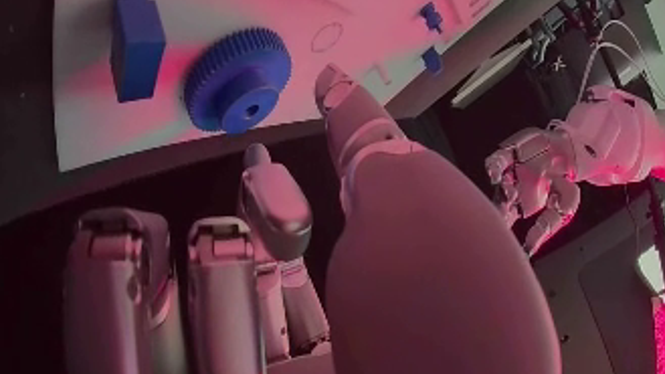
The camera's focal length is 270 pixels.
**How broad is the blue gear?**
Approx. 2 inches.

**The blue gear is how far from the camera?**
Approx. 5 inches.

